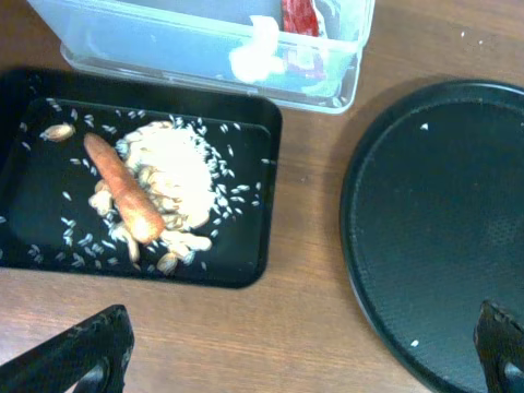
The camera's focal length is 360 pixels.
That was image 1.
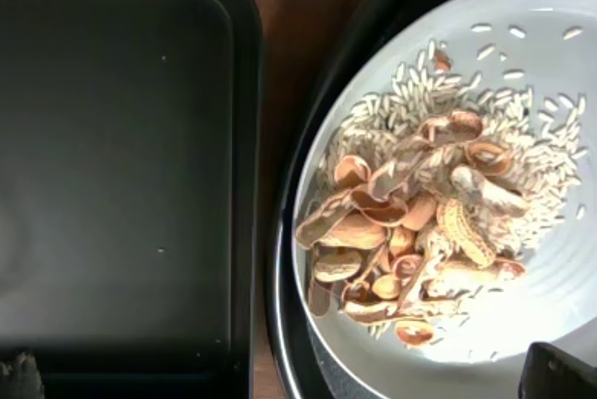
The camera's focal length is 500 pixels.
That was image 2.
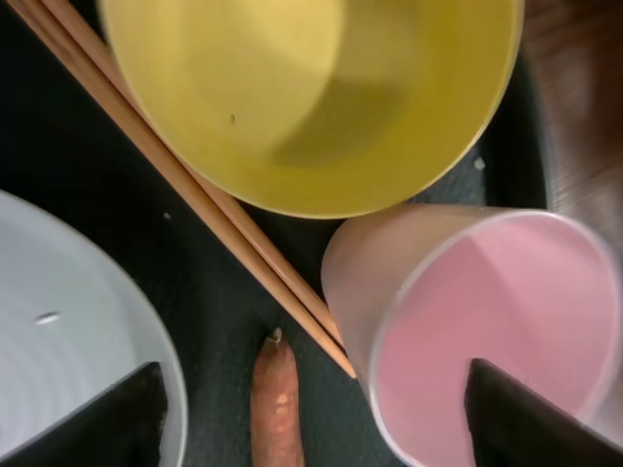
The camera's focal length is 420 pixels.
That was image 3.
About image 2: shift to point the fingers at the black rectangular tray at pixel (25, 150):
9.9 centimetres to the left, 0.4 centimetres up
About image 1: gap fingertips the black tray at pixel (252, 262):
24.9 centimetres
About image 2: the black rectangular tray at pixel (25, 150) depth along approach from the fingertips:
10.7 centimetres
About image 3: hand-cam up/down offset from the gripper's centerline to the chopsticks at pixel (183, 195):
1.4 centimetres up
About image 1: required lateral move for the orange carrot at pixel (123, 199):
Left
